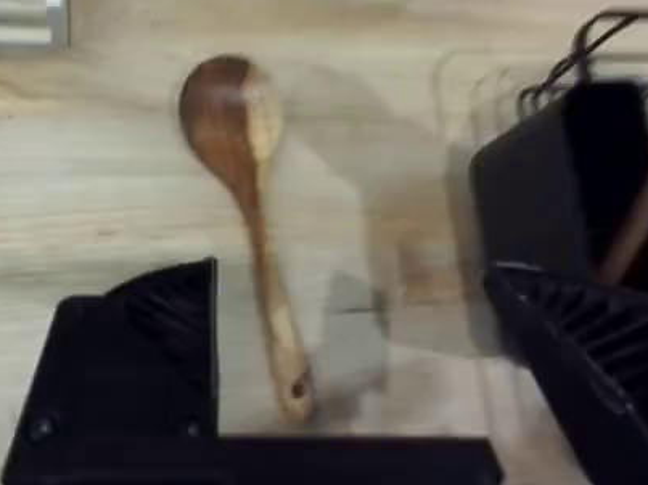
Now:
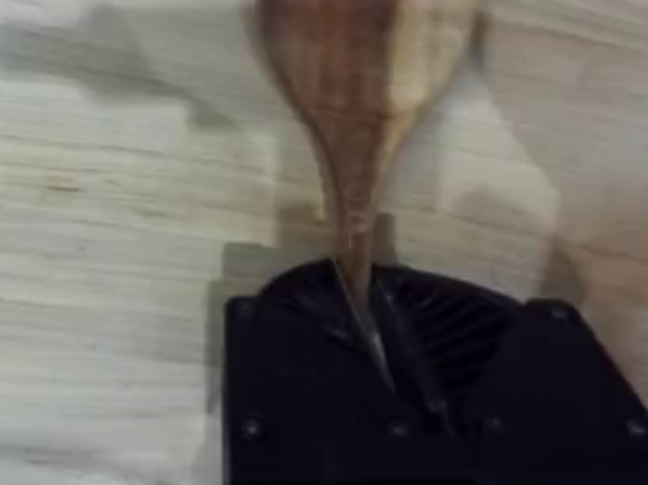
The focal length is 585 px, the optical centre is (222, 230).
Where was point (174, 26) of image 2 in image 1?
[146, 142]
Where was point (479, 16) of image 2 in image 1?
[289, 114]
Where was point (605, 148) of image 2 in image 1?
[373, 163]
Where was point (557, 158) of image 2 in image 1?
[351, 172]
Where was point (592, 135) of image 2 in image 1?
[365, 158]
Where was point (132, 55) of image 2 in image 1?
[128, 159]
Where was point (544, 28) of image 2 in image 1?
[324, 114]
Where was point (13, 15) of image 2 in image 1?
[66, 150]
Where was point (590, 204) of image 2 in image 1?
[376, 192]
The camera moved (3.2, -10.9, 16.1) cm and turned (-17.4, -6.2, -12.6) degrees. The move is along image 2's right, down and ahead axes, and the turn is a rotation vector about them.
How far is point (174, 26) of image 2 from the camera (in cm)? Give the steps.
In image 1: (146, 142)
Lens distortion: small
With the camera's turn undone = (146, 142) rotated by (17.4, 6.2, 12.6) degrees = (249, -61)
Parallax in y = -61 - 26 = -87 px
Pixels from centre = -61 - 230 = -291 px
Depth = (focal length · move down - pixels from centre · move ahead) / parallax = (585 · (-10.9) - (-291) · 16.1) / (-87) = (-6376.5 - (-4685.1)) / (-87) = -1691.4 / (-87) = 19.4 cm
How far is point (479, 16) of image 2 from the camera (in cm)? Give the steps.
In image 1: (289, 114)
Lens distortion: small
With the camera's turn undone = (289, 114) rotated by (17.4, 6.2, 12.6) degrees = (414, -64)
Parallax in y = -64 - 16 = -80 px
Pixels from centre = -64 - 230 = -294 px
Depth = (focal length · move down - pixels from centre · move ahead) / parallax = (585 · (-10.9) - (-294) · 16.1) / (-80) = (-6376.5 - (-4733.4)) / (-80) = -1643.1 / (-80) = 20.5 cm
